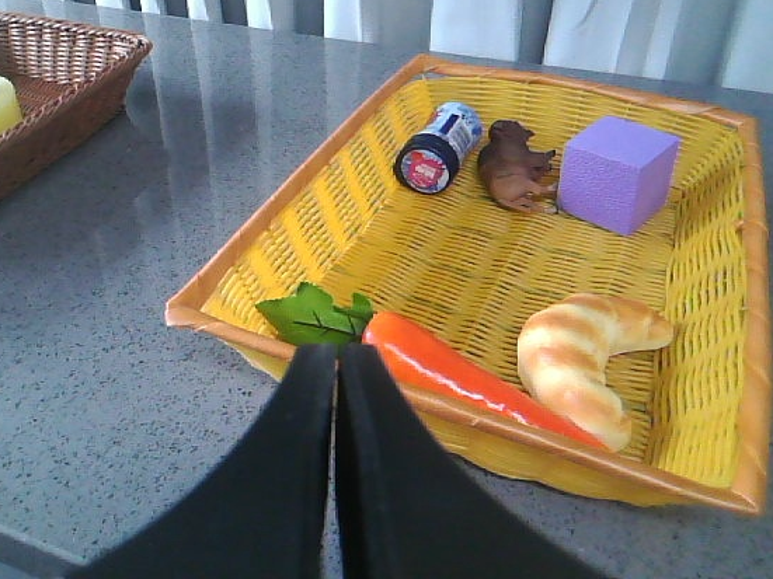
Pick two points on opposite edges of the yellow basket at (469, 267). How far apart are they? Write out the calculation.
Physical span ≈ 29.1 cm
Edges: (244, 225), (770, 322)
Apparent span = sqrt((770 - 244)^2 + (322 - 225)^2) = 535 px
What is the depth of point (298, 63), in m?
0.808
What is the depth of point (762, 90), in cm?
73.8
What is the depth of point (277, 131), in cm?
68.3
